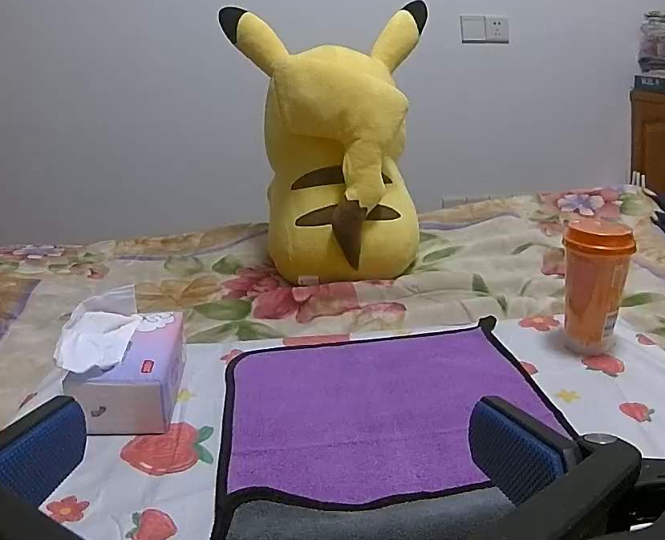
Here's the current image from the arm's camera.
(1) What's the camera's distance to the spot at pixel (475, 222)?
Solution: 1.108 m
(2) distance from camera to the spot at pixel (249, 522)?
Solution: 0.345 m
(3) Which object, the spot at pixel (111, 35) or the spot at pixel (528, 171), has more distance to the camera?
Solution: the spot at pixel (528, 171)
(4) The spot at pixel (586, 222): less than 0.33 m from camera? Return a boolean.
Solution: false
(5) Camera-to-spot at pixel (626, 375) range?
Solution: 0.550 m
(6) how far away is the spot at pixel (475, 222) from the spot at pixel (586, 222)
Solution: 0.511 m
